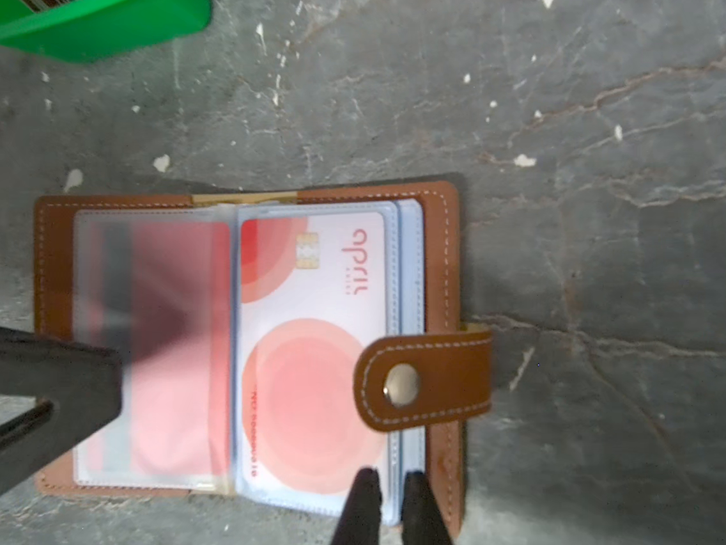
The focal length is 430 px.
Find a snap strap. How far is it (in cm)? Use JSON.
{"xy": [442, 379], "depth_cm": 11.1}
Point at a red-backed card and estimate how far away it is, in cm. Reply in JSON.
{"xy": [176, 391], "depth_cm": 15.5}
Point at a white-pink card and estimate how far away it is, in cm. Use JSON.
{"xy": [310, 391], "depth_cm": 14.3}
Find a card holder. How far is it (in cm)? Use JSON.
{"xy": [51, 258], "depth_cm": 16.0}
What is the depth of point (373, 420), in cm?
10.1
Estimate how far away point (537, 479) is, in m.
0.129
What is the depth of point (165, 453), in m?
0.156
